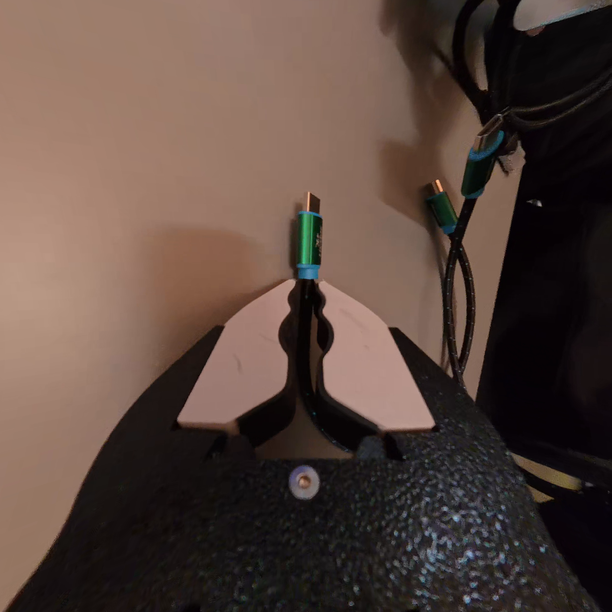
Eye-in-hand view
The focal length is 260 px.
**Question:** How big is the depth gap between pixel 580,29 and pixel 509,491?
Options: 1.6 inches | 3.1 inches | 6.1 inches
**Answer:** 6.1 inches

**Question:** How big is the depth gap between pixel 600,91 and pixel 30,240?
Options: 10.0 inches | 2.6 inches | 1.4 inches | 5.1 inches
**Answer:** 5.1 inches

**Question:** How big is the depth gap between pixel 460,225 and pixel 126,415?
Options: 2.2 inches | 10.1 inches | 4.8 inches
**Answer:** 4.8 inches

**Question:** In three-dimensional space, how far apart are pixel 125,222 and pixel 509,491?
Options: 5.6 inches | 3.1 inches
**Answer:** 5.6 inches

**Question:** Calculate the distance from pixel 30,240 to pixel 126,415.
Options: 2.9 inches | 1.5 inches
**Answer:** 2.9 inches

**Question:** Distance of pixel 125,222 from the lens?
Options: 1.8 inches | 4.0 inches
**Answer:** 4.0 inches

